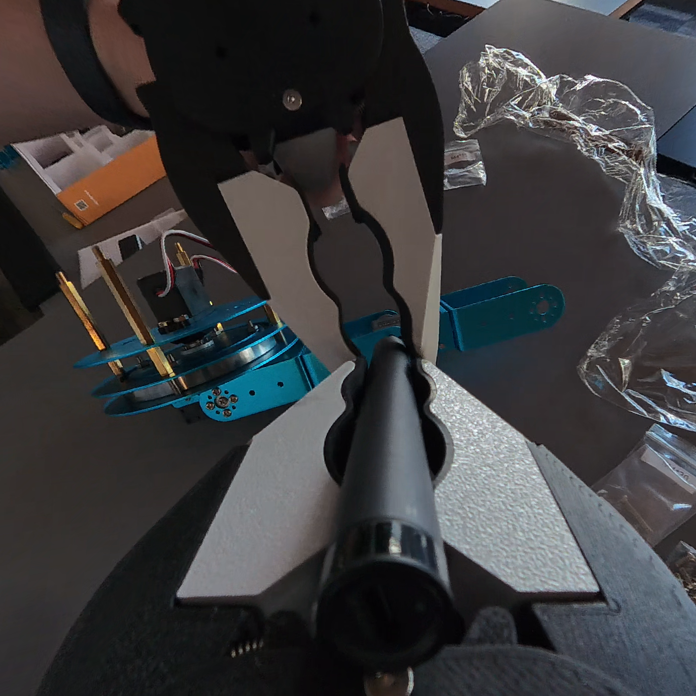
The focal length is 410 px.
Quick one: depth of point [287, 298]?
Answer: From where the picture was taken, point [287, 298] is about 6.3 inches away.
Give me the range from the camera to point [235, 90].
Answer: From the viewpoint of this photo, point [235, 90] is 5.6 inches away.
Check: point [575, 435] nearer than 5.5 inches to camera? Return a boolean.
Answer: false
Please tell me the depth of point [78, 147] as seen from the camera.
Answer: The depth of point [78, 147] is 45.4 inches.
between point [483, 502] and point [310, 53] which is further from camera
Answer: When point [483, 502] and point [310, 53] are compared by camera distance, the farther is point [310, 53].
